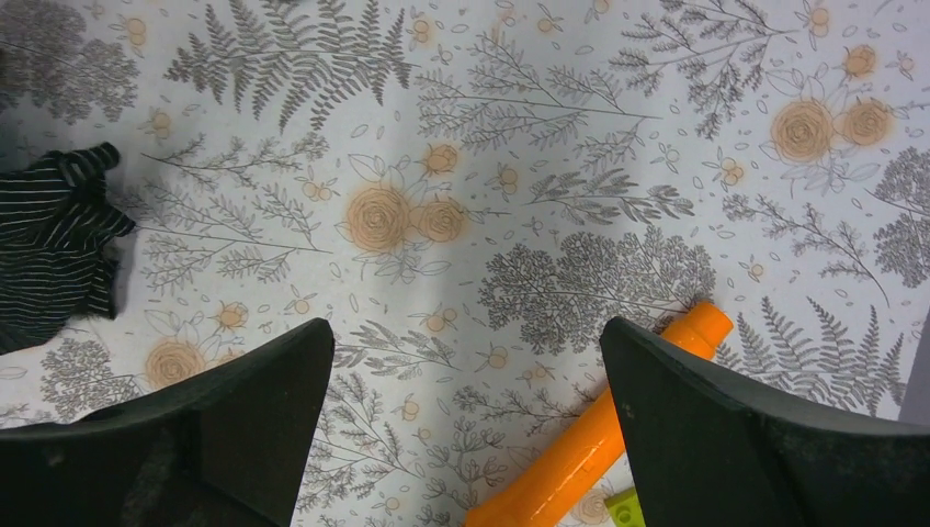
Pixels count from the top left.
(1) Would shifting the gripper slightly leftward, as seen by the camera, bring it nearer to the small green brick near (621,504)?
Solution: no
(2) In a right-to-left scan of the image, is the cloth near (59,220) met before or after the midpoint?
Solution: after
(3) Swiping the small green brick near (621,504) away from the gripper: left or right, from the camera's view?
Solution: right
